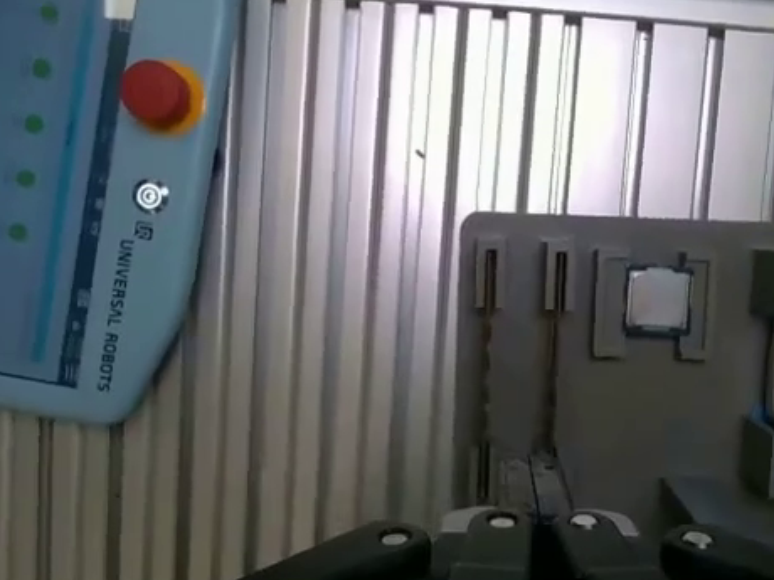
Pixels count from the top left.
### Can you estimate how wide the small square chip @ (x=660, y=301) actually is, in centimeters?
about 3.4 centimeters

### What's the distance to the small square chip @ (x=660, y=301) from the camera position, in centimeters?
about 35.2 centimeters

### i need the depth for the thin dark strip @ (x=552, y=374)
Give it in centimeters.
about 36.1 centimeters

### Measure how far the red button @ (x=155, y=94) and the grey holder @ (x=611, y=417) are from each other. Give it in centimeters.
about 28.3 centimeters

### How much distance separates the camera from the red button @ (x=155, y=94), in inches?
about 12.1 inches

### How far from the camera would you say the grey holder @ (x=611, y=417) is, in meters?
about 0.368 meters

